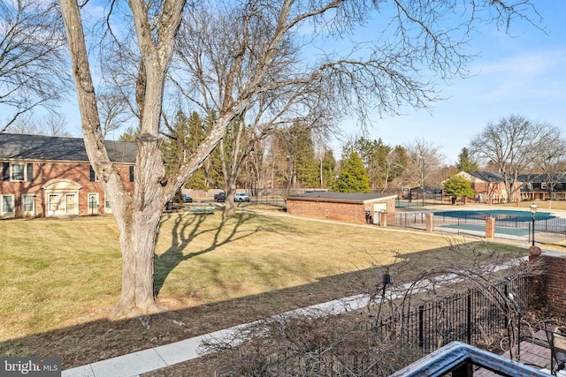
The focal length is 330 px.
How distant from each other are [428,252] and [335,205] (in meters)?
13.6

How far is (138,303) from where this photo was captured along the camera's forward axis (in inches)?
288

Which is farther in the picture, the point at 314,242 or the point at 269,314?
the point at 314,242

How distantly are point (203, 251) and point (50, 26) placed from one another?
390 inches

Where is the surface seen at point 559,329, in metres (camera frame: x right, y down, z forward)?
(5.88, 3.01, 6.97)

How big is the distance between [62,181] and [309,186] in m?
46.7

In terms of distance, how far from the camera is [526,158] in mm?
52125

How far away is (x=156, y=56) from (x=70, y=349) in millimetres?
5917

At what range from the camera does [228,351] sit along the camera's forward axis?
4637 mm

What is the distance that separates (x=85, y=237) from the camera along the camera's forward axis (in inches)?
656

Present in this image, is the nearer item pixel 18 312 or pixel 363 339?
pixel 363 339

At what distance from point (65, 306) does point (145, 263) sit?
93.9 inches

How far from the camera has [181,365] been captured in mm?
5348

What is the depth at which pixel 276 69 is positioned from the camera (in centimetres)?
1598

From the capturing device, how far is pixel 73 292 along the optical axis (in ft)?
28.1

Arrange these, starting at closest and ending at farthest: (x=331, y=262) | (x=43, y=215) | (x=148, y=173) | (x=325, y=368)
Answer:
1. (x=325, y=368)
2. (x=148, y=173)
3. (x=331, y=262)
4. (x=43, y=215)

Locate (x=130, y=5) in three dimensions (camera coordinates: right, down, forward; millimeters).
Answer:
(-3259, -3911, 6996)

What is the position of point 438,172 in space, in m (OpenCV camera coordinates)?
(35.60, -3.65, 75.12)

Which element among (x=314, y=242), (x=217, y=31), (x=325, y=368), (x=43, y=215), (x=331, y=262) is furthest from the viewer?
(x=43, y=215)

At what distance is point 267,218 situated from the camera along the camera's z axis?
27.0 m

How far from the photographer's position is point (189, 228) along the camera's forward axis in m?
20.9

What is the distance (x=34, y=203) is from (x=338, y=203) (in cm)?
2456
